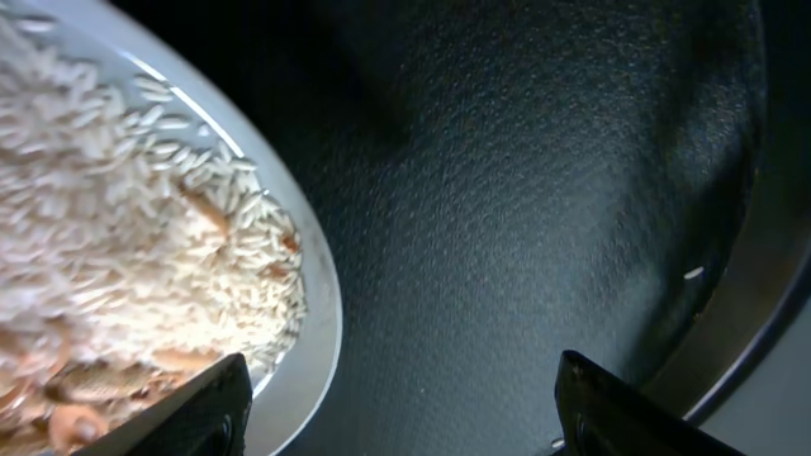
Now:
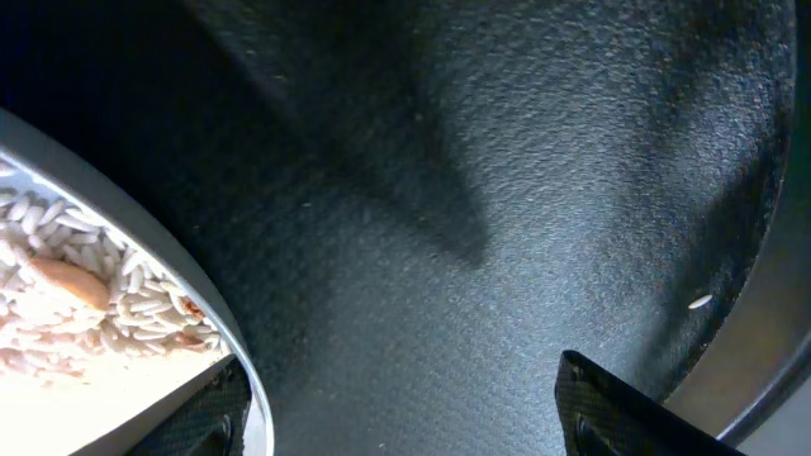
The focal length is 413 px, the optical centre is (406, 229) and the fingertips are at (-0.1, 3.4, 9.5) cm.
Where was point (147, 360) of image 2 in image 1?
[245, 285]
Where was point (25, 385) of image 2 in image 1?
[157, 292]
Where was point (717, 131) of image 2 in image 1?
[708, 128]
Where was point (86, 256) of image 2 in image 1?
[218, 195]
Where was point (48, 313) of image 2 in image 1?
[187, 236]
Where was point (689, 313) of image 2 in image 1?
[685, 283]
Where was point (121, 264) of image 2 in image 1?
[240, 204]
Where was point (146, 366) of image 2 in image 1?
[242, 291]
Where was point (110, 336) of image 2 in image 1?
[223, 261]
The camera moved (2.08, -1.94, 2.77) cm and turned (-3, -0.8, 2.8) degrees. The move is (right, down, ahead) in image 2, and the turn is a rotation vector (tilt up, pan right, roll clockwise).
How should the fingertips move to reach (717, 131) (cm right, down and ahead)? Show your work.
Same point in image 1: (708, 128)
Lens distortion: small
Corrected for the turn = (708, 128) rotated by (3, 0.8, -2.8) degrees = (716, 88)
Parallax in y = 88 − 131 = -43 px
Pixels from centre = 88 − 229 = -141 px
Depth = (focal length × move down − pixels from centre × move ahead) / parallax = (413 × (-1.94) − (-141) × 2.77) / (-43) = (-801.22 − (-390.57)) / (-43) = -410.65 / (-43) = 9.5 cm
Right of the camera = (x − centre x) × depth / focal length = (717 − 406) × 9.5 / 413 = 7.2 cm
Down from the camera = (y − centre y) × depth / focal length = (131 − 229) × 9.5 / 413 = -2.3 cm
From the fingertips = (right, down, depth) − fingertips = (7.2, -2.3, 9.5) − (-0.1, 3.4, 9.5) = (7.3, -5.7, 0.0) cm
Would the fingertips close on that exact spot? no
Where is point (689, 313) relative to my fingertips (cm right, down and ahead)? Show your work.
Same point in image 1: (685, 283)
Lens distortion: small
Corrected for the turn = (685, 283) rotated by (3, 0.8, -2.8) degrees = (694, 248)
Parallax in y = 248 − 313 = -65 px
Pixels from centre = 248 − 229 = 19 px
Depth = (focal length × move down − pixels from centre × move ahead) / parallax = (413 × (-1.94) − 19 × 2.77) / (-65) = (-801.22 − 52.63) / (-65) = -853.85 / (-65) = 13.1 cm
Right of the camera = (x − centre x) × depth / focal length = (689 − 406) × 13.1 / 413 = 9.0 cm
Down from the camera = (y − centre y) × depth / focal length = (313 − 229) × 13.1 / 413 = 2.7 cm
From the fingertips = (right, down, depth) − fingertips = (9.0, 2.7, 13.1) − (-0.1, 3.4, 9.5) = (9.1, -0.7, 3.6) cm
Would the fingertips close on that exact spot? no
